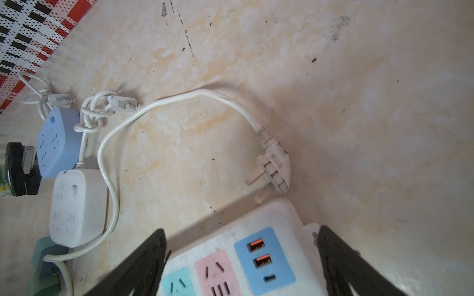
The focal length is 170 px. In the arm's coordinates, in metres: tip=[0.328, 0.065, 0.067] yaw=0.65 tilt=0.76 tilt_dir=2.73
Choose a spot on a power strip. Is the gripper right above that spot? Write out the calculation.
Power strip: at (259, 256)
Where the gripper would land: (257, 223)
Error right in the picture ≈ 0.001 m
Error up in the picture ≈ -0.022 m
Picture right, in the arm's axes = (cos(yaw), sin(yaw)) = (cos(0.65), sin(0.65)) = (0.796, 0.605)
Picture up, in the arm's axes = (-sin(yaw), cos(yaw)) = (-0.605, 0.796)
Move = error right · picture right + error up · picture up = 0.001 · (0.796, 0.605) + (-0.022) · (-0.605, 0.796) = (0.014, -0.017) m
Goal = tip + move = (0.328, 0.065) + (0.014, -0.017) = (0.342, 0.048) m
Distance to move = √(0.014² + (-0.017)²) = 0.022 m
Lined up (within 0.02 m)? 0.022 ≥ 0.02, so no
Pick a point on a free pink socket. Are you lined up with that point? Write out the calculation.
Free pink socket: at (218, 280)
Where the gripper would land: (257, 223)
Error right in the picture ≈ -0.035 m
Error up in the picture ≈ -0.044 m
Picture right, in the arm's axes = (cos(yaw), sin(yaw)) = (cos(0.65), sin(0.65)) = (0.796, 0.605)
Picture up, in the arm's axes = (-sin(yaw), cos(yaw)) = (-0.605, 0.796)
Move = error right · picture right + error up · picture up = -0.035 · (0.796, 0.605) + (-0.044) · (-0.605, 0.796) = (-0.001, -0.056) m
Goal = tip + move = (0.328, 0.065) + (-0.001, -0.056) = (0.327, 0.009) m
Distance to move = √((-0.001)² + (-0.056)²) = 0.056 m
Lined up (within 0.02 m)? 0.056 ≥ 0.02, so no
